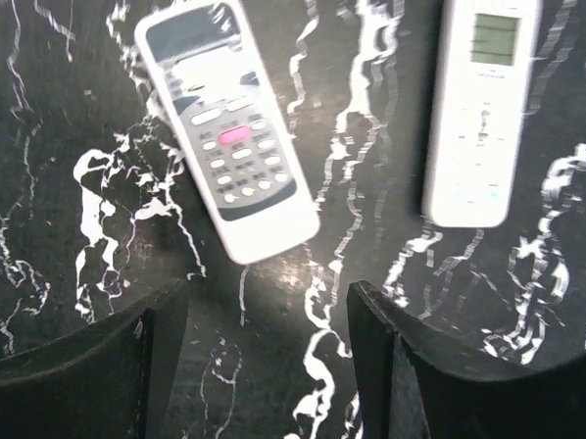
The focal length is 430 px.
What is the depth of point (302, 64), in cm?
23.1
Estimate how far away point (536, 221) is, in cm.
28.5
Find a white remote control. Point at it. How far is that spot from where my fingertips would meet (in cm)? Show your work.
Where the fingertips would meet: at (265, 290), depth ≈ 14.9 cm
White remote control: at (196, 43), depth ≈ 20.6 cm
Ahead = object depth − fingertip depth = 20.6 − 14.9 = 5.7 cm
Right of the fingertips ≈ -3.7 cm
Down from the fingertips ≈ -11.3 cm
Straight-line distance = √(ahead² + right² + down²) = √(5.7² + (-3.7)² + (-11.3)²) = 13.2 cm
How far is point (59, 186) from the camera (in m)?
0.220
